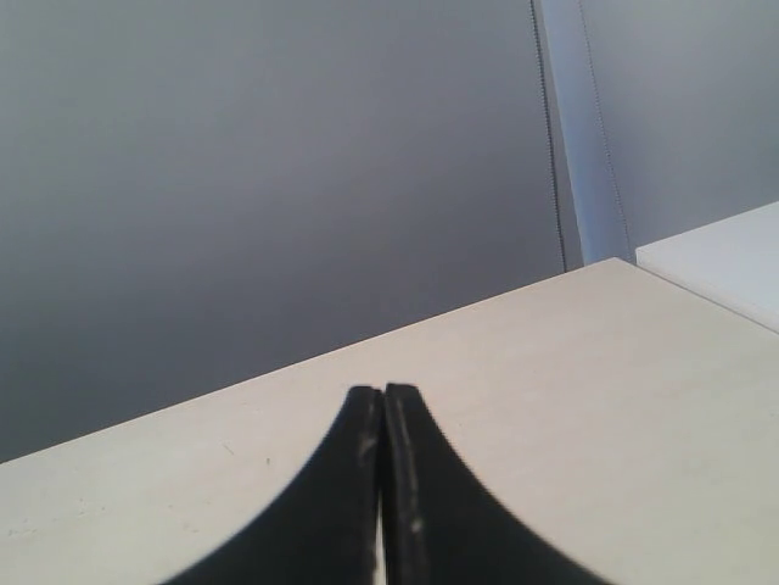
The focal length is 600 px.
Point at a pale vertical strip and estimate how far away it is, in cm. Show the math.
Location: (584, 122)
Endpoints: (563, 133), (602, 126)
Span in pixels = √((602 - 563)² + (133 - 126)²) = 40 px
Actual span ≈ 5.9 cm
Distance = focal length × actual span / span in pixels = 600 × 5.9 / 40 = 88.5 cm
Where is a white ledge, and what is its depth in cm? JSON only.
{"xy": [718, 262], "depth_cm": 64.6}
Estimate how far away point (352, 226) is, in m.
0.913
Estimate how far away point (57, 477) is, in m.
0.609
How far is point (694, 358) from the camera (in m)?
0.508
